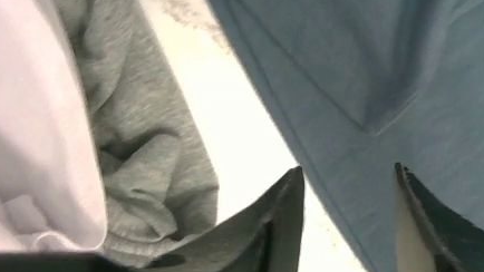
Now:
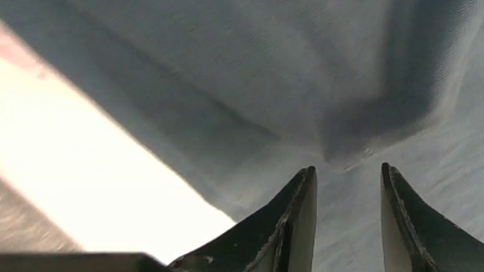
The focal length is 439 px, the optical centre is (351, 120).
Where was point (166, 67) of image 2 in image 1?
[281, 49]
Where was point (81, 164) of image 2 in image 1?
[227, 107]
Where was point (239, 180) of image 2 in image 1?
[310, 134]
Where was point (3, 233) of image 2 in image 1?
[180, 142]
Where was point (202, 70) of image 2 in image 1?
[298, 53]
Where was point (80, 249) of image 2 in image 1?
[211, 173]
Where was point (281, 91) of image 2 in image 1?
[339, 70]
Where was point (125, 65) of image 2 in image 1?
[261, 45]
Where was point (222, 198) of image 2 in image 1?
[298, 149]
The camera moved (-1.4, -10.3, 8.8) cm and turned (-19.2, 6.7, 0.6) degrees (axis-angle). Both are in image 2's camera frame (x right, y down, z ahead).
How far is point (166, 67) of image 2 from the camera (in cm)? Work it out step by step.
Same point in image 1: (281, 49)
Lens distortion: small
With the camera's turn undone = (281, 49) rotated by (19.2, -6.7, -0.6) degrees = (213, -121)
Disparity in y = -121 − 67 = -188 px
Pixels from centre = -121 − 120 = -241 px
Depth = (focal length × move down − pixels from centre × move ahead) / disparity = (439 × (-10.3) − (-241) × 8.8) / (-188) = (-4521.7 − (-2120.8)) / (-188) = -2400.9 / (-188) = 12.8 cm
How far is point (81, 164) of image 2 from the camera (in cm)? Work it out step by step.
Same point in image 1: (227, 107)
Lens distortion: small
With the camera's turn undone = (227, 107) rotated by (19.2, -6.7, -0.6) degrees = (157, -50)
Disparity in y = -50 − 164 = -214 px
Pixels from centre = -50 − 120 = -170 px
Depth = (focal length × move down − pixels from centre × move ahead) / disparity = (439 × (-10.3) − (-170) × 8.8) / (-214) = (-4521.7 − (-1496)) / (-214) = -3025.7 / (-214) = 14.1 cm
